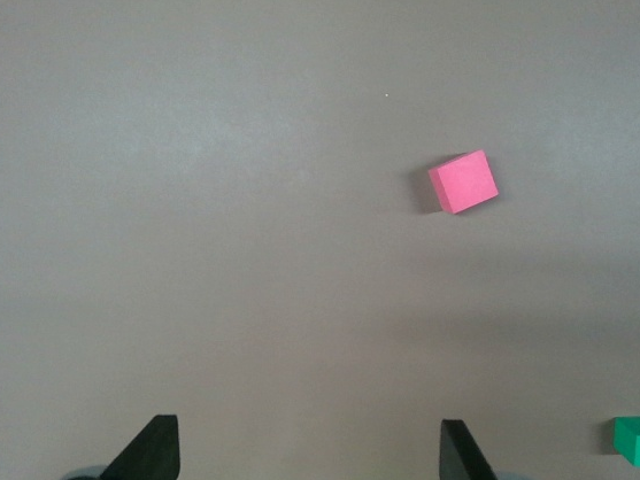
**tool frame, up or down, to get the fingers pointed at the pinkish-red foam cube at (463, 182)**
Go up.

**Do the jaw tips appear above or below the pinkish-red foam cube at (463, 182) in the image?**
The jaw tips appear below the pinkish-red foam cube at (463, 182) in the image.

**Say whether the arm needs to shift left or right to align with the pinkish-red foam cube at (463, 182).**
Should be right.

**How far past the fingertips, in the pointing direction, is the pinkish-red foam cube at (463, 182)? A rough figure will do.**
Around 15 inches to go.

